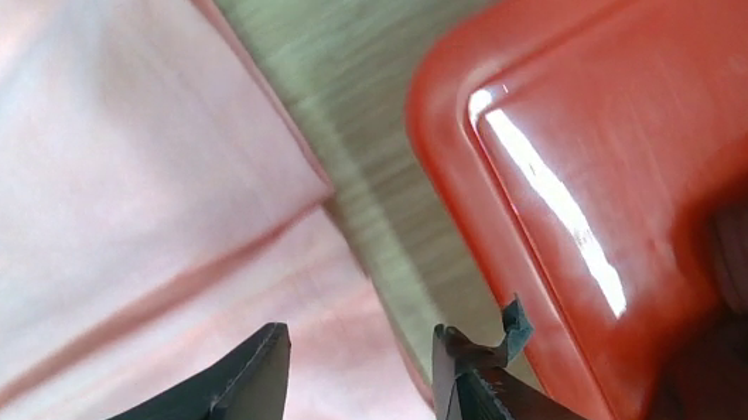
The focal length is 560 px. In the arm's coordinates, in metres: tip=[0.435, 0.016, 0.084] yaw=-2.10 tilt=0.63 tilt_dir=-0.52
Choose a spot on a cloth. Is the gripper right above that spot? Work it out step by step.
Cloth: pixel (119, 190)
Spot straight below the gripper: (362, 276)
Gap right in the picture ≈ -0.090 m
Gap up in the picture ≈ 0.032 m
Picture right, in the arm's axes = (cos(yaw), sin(yaw)) = (cos(-2.10), sin(-2.10)) = (-0.505, -0.863)
Picture up, in the arm's axes = (-sin(yaw), cos(yaw)) = (0.863, -0.505)
Move = gap right × picture right + gap up × picture up = -0.090 × (-0.505, -0.863) + 0.032 × (0.863, -0.505) = (0.073, 0.062) m
New position = tip + move = (0.435, 0.016) + (0.073, 0.062) = (0.508, 0.078) m
Length of the move = √(0.073² + 0.062²) = 0.096 m
Lined up (within 0.02 m)? 0.096 ≥ 0.02, so no
